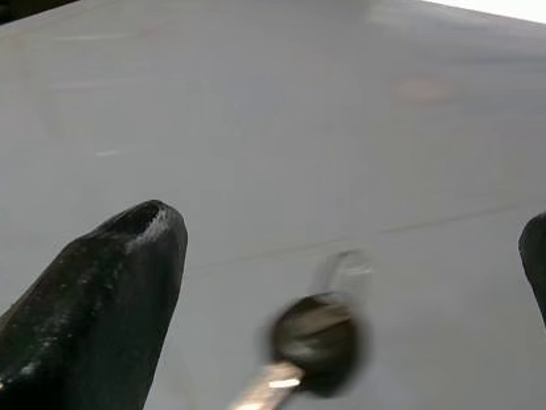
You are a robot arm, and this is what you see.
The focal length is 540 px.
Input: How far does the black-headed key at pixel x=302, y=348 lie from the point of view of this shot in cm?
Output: 20.0 centimetres.
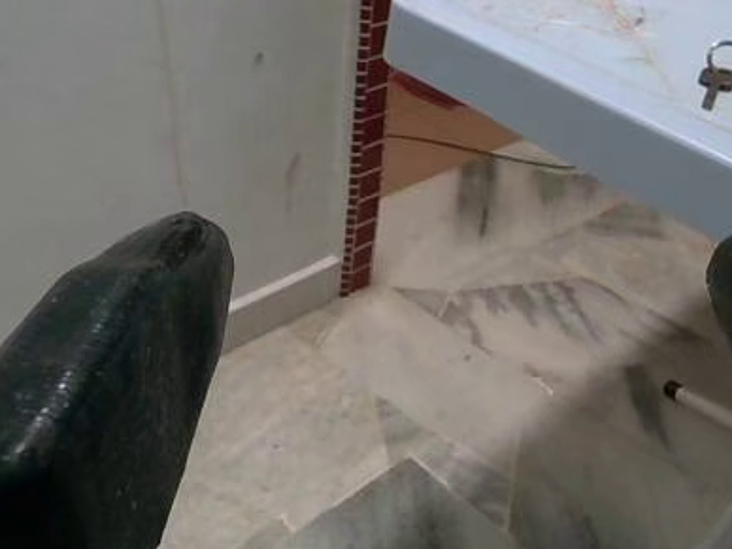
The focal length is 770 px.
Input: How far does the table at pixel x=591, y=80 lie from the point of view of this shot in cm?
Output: 39.3 centimetres.
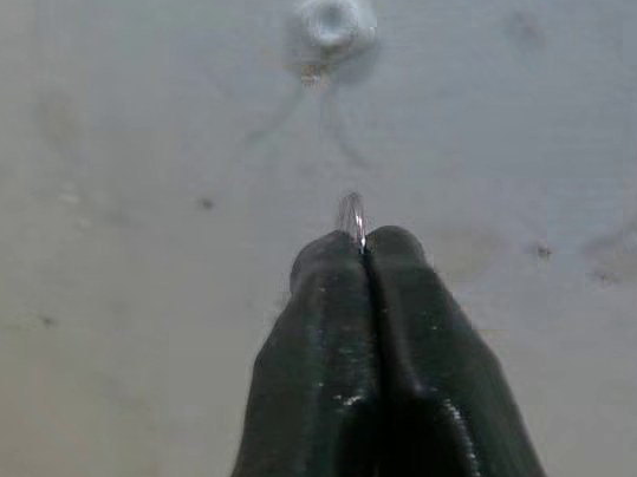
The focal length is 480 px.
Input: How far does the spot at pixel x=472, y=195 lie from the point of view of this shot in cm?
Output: 29.7 centimetres.
